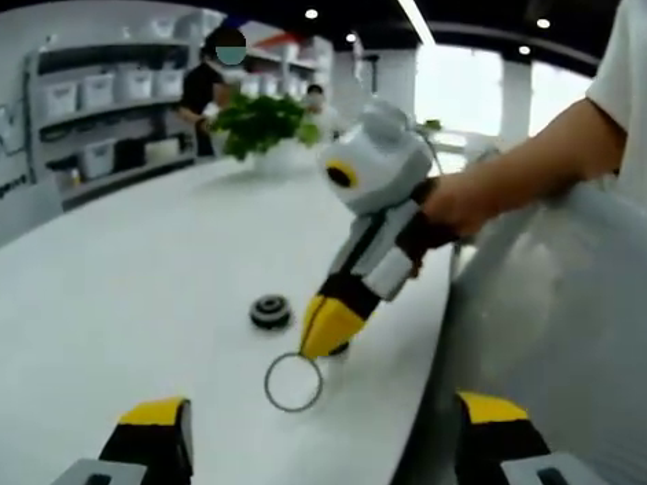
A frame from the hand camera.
So is the point at (438, 76) further from the camera than 800 cm, would you say?
No.
How far is the point at (328, 158) from the point at (304, 452)?
About 21.3 cm apart.
Please tell me the depth of the point at (85, 232) as seen from the camera.
56.1 cm or so.
